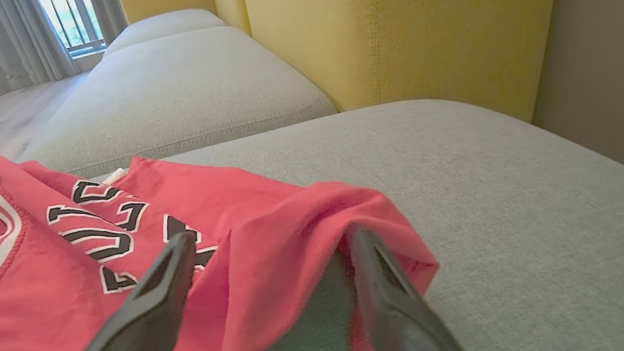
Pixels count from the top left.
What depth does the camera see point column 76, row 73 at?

3.202 meters

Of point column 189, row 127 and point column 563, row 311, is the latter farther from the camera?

nope

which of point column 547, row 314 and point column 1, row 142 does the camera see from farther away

point column 1, row 142

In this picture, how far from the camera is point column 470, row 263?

0.225 meters

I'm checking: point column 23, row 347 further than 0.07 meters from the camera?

yep

